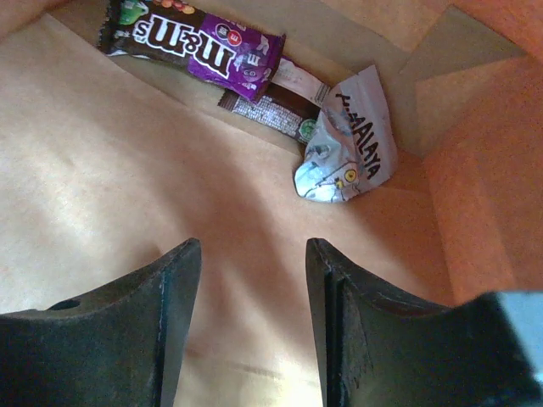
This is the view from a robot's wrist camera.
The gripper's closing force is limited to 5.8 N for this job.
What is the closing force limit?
The closing force limit is 5.8 N.
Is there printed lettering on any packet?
Yes, there is.
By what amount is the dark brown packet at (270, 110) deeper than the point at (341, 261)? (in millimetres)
147 mm.
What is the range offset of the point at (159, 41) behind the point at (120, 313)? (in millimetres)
172 mm.
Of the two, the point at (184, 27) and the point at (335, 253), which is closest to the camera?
The point at (335, 253).
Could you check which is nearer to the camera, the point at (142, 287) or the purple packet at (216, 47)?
The point at (142, 287).
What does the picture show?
A black two-fingered gripper is over a brown cardboard or paper surface with a few colourful wrapped packets near the top.
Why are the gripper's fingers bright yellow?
The gripper's fingers are actually black, not yellow.
